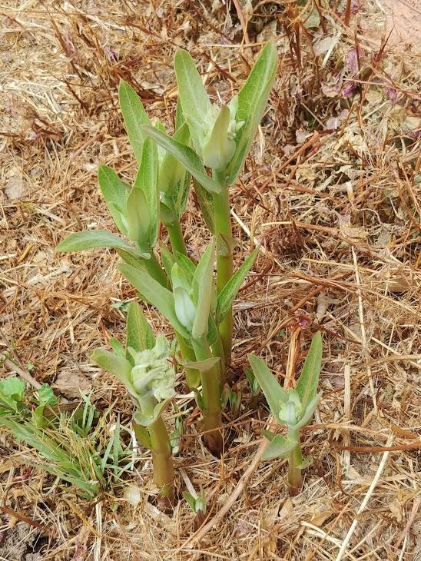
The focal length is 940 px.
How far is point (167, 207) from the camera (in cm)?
66.7
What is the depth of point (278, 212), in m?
0.858
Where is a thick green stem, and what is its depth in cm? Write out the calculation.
Location: (224, 256)
Edge pixels: (220, 173), (227, 363)
Span in the image = sqrt((227 - 220)^2 + (363 - 173)^2) = 190 px
True span ≈ 13.6 cm
Distance from the camera = focal length * true span / span in the image = 940 * 13.6 / 190 = 67.3 cm
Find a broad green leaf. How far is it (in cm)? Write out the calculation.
Location: (252, 106)
Edge pixels: (230, 183), (270, 41)
Span in the image = sqrt((270 - 230)^2 + (183 - 41)^2) = 148 px
True span ≈ 9.7 cm
Distance from the camera = focal length * true span / span in the image = 940 * 9.7 / 148 = 61.6 cm
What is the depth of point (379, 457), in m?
0.728
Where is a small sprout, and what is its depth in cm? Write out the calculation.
Location: (291, 410)
Edge pixels: (291, 493), (316, 333)
Span in the image = sqrt((316 - 291)^2 + (493 - 333)^2) = 162 px
True span ≈ 11.2 cm
Distance from the camera = focal length * true span / span in the image = 940 * 11.2 / 162 = 65.0 cm
